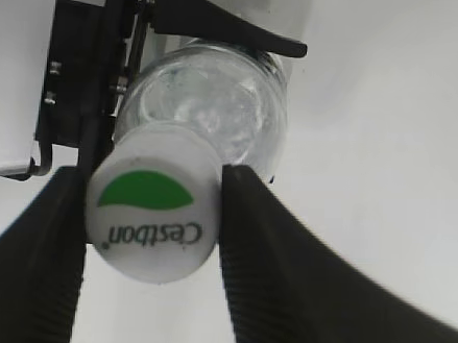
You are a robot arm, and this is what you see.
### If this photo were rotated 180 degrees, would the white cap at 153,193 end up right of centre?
yes

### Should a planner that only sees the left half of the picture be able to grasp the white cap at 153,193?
yes

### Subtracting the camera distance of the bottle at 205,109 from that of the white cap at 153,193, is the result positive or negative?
negative

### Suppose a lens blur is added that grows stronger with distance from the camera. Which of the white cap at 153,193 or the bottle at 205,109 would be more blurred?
the bottle

